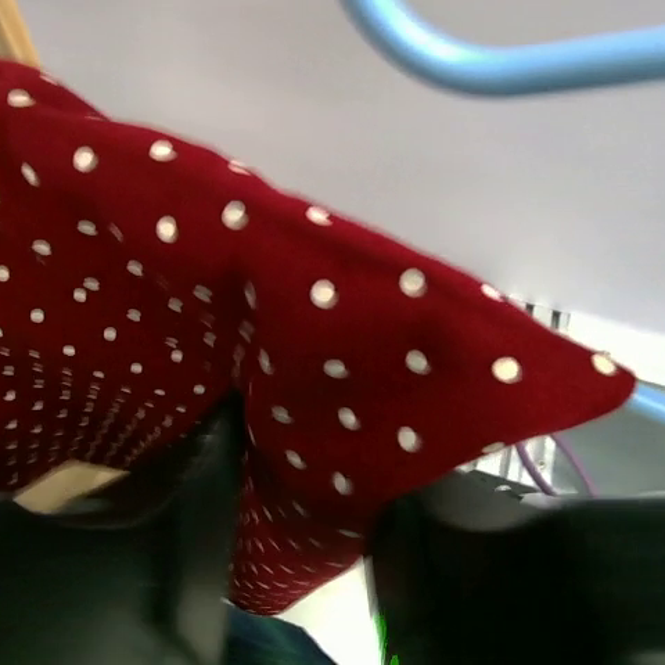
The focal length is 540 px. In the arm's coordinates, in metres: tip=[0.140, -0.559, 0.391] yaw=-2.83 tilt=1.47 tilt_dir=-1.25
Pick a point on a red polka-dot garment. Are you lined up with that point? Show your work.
Red polka-dot garment: pixel (79, 276)
Going straight down, the gripper lands at: (301, 407)
Error right in the picture ≈ -0.052 m
Error up in the picture ≈ 0.015 m
Picture right, in the arm's axes = (cos(yaw), sin(yaw)) = (cos(-2.83), sin(-2.83)) = (-0.952, -0.307)
Picture up, in the arm's axes = (-sin(yaw), cos(yaw)) = (0.307, -0.952)
Move = error right · picture right + error up · picture up = -0.052 · (-0.952, -0.307) + 0.015 · (0.307, -0.952) = (0.054, 0.002) m
New position = tip + move = (0.140, -0.559) + (0.054, 0.002) = (0.194, -0.557) m
Distance to move = √(0.054² + 0.002²) = 0.054 m
Lined up (within 0.02 m)? 0.054 ≥ 0.02, so no
